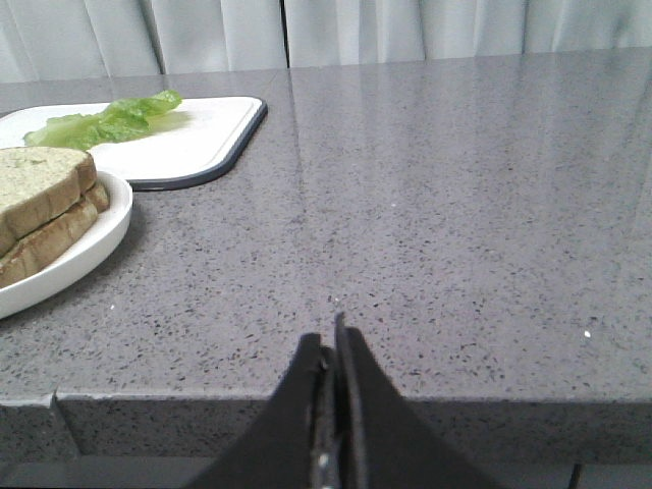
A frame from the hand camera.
**Which side edge of the image, right or left, would the lettuce reach if pushed sideways along the longest route out?**
Right

**Fill the blank with right or left so the sentence is correct for the camera view: 'The gripper is not to the ___ of the lettuce.'**
Left

